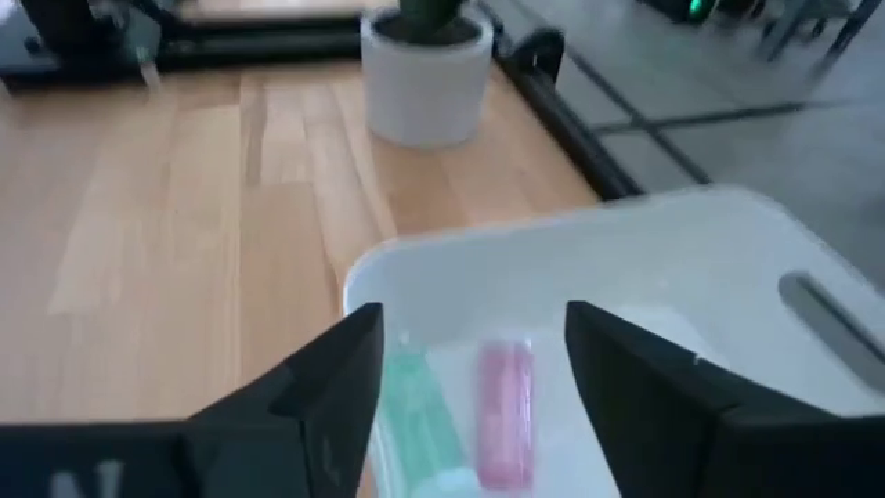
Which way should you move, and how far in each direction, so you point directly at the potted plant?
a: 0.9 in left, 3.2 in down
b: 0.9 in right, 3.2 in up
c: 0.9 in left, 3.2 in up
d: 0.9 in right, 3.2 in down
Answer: c
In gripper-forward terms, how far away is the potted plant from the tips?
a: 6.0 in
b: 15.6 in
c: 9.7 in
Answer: c
